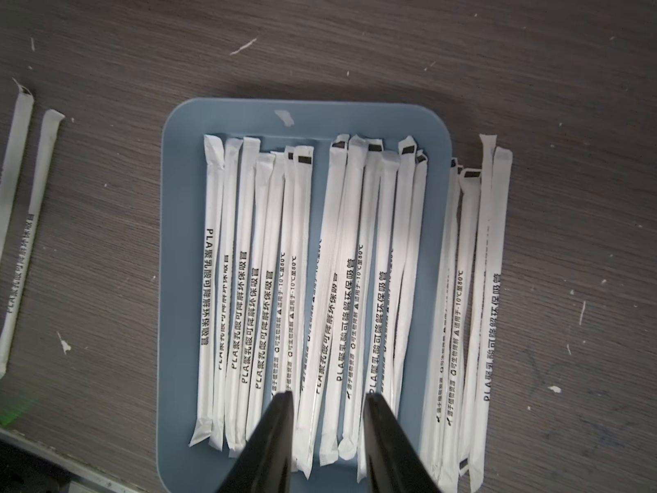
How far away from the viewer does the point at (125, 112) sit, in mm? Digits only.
240
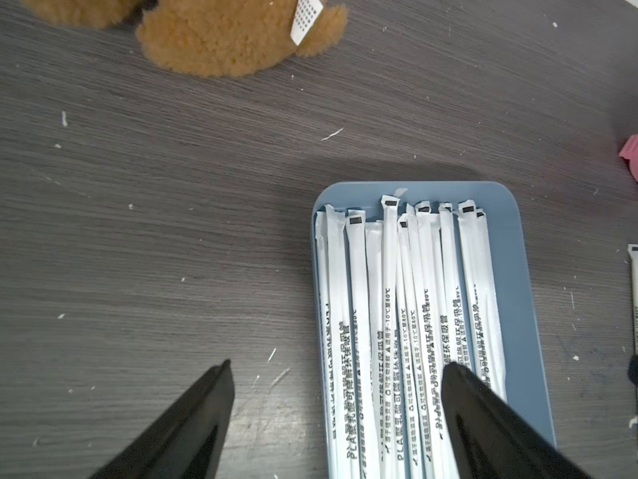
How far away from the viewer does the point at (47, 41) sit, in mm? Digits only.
186
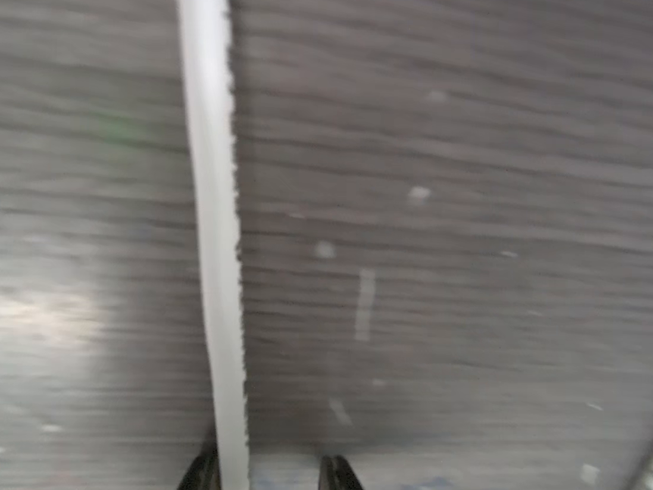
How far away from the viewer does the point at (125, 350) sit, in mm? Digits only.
78
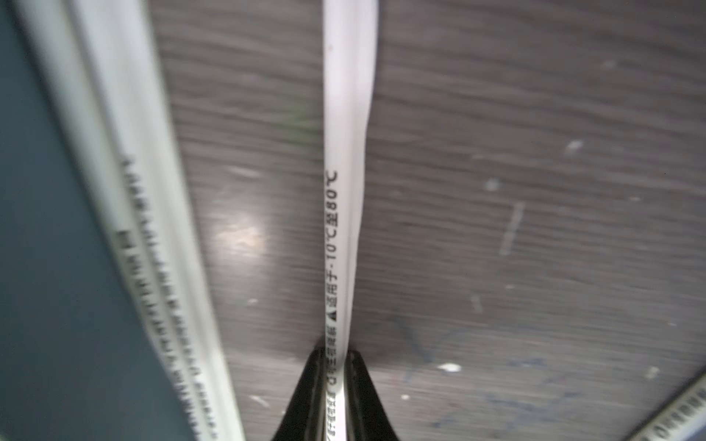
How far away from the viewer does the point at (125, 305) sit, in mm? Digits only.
82
